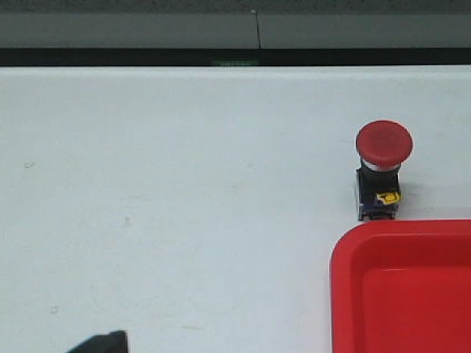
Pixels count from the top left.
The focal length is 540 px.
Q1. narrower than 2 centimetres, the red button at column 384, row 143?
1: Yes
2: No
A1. 2

